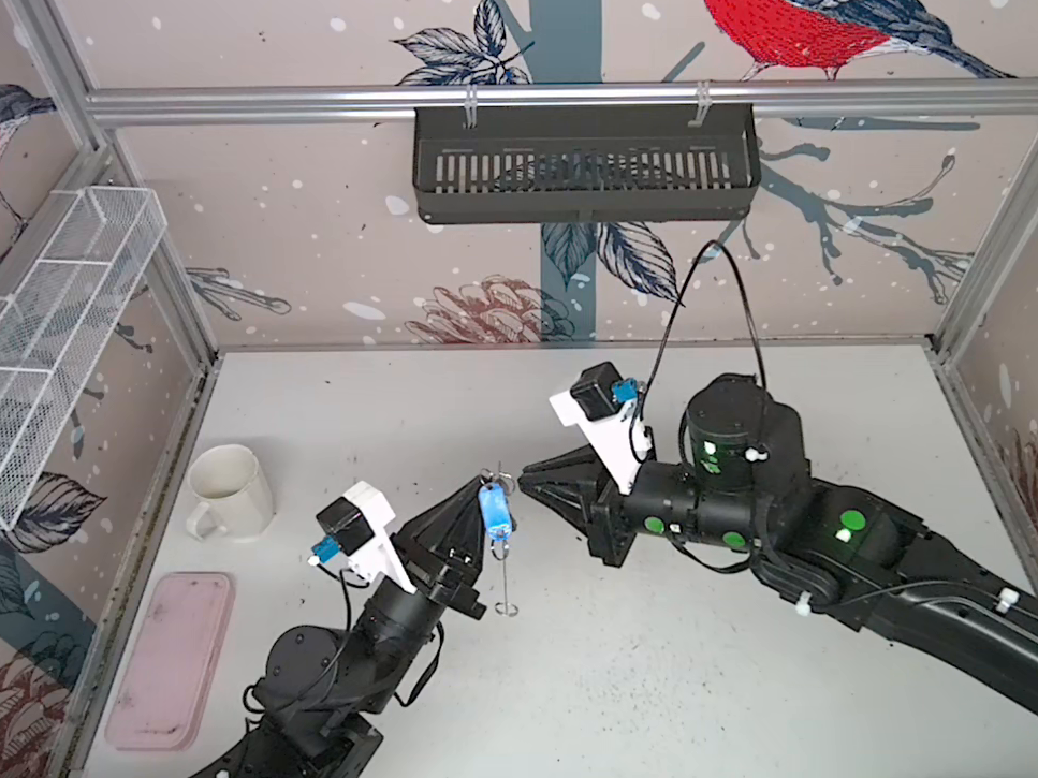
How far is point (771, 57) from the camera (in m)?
0.952
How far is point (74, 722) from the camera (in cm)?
92.3
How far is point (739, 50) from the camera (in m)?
0.949
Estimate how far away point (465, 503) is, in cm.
64.7
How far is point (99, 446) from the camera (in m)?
1.032
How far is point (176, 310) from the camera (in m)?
1.216
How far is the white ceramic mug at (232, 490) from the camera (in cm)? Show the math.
Actual size: about 12.2 cm
Endpoints: (232, 442), (232, 538)
Size in the image = 538 - 442 = 96 px
Focal length: about 780 px
Distance from the camera = focal length * actual size / size in the image = 780 * 12.2 / 96 = 99.1 cm
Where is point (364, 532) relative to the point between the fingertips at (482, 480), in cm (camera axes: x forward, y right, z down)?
-8.3, -8.2, 3.2
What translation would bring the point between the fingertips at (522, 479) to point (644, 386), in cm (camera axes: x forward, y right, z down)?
-10.0, 8.8, -7.4
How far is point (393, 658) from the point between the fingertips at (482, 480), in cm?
15.9
